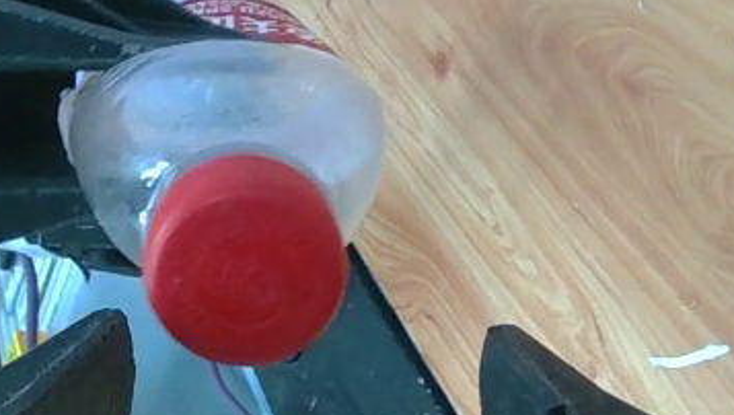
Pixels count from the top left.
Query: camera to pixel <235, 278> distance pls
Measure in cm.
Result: Approximately 12.9 centimeters.
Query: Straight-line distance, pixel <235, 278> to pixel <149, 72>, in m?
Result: Roughly 0.081 meters in a straight line.
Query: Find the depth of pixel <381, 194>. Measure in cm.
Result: It's roughly 49.8 centimeters from the lens.
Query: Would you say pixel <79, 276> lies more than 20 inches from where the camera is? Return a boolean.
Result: true
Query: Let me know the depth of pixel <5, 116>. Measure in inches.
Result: Close to 9.7 inches.
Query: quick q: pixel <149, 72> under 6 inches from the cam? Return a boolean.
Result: false
